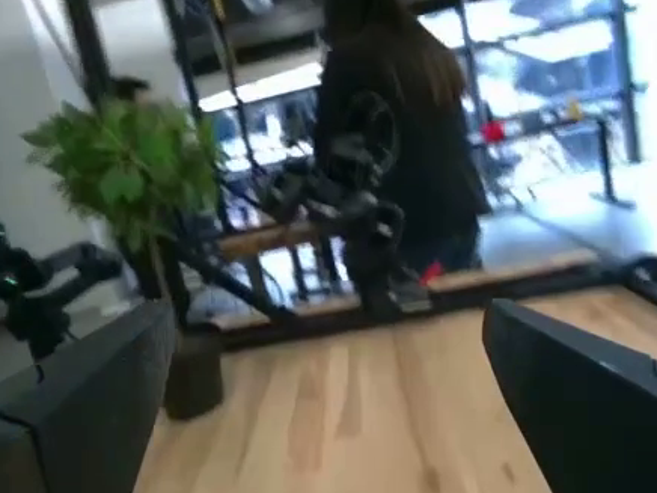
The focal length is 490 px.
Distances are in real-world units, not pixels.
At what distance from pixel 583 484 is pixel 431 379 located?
563 mm

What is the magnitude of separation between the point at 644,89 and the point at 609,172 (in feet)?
2.302

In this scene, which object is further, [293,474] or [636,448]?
[293,474]

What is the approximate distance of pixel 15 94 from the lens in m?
3.911

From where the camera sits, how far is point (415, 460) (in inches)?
18.97

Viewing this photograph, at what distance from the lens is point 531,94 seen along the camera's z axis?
13.944ft

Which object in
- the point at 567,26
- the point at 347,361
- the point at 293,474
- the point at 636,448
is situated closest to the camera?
the point at 636,448

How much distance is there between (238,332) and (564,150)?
417.6 centimetres

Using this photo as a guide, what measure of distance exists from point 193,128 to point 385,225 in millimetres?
272

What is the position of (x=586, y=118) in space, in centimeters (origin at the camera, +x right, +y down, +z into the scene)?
(217.2, -108.2, 423.8)

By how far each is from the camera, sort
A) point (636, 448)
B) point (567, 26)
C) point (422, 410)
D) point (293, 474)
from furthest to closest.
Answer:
point (567, 26), point (422, 410), point (293, 474), point (636, 448)

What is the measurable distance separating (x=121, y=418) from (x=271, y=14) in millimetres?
4000

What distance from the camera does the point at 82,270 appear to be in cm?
82.3

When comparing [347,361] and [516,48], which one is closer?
[347,361]

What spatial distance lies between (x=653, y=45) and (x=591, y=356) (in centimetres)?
495.3

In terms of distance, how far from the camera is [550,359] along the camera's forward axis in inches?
3.47

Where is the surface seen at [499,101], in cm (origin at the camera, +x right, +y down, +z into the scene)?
(145.7, -124.1, 427.1)

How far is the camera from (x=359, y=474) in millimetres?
477

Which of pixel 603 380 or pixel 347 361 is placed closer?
pixel 603 380

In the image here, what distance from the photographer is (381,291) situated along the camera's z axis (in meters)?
0.812

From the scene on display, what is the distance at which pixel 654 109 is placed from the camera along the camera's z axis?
412.3 cm

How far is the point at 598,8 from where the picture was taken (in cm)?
408.4

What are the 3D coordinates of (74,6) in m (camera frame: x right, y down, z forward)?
(-0.380, -0.358, 0.700)
